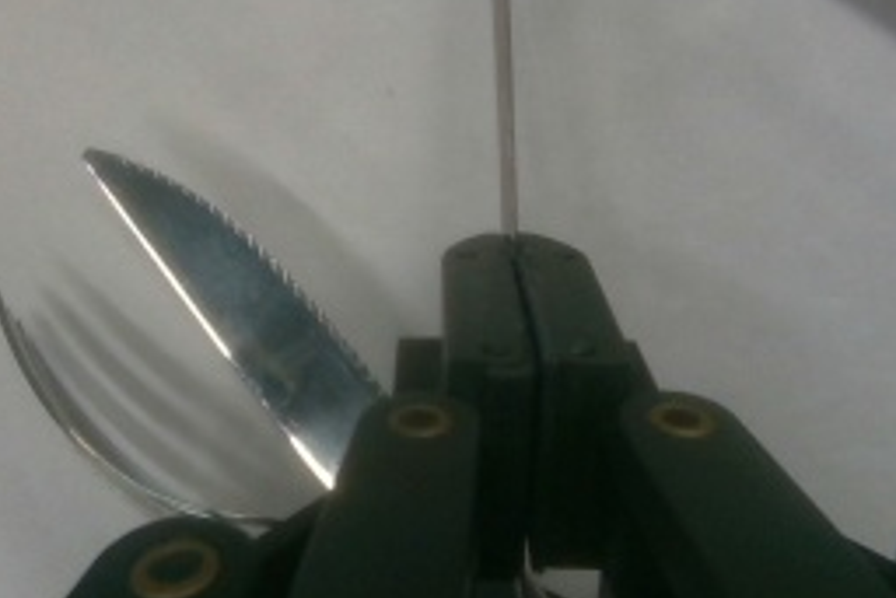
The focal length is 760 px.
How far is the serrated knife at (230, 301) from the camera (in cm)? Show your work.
Actual size: about 1.4 cm
Edges: (200, 324), (275, 267)
Size in the image = sqrt((275 - 200)^2 + (324 - 267)^2) = 94 px
Depth = focal length * actual size / size in the image = 760 * 1.4 / 94 = 11.3 cm
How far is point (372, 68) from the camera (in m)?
0.134
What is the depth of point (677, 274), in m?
0.125
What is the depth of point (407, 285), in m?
0.127
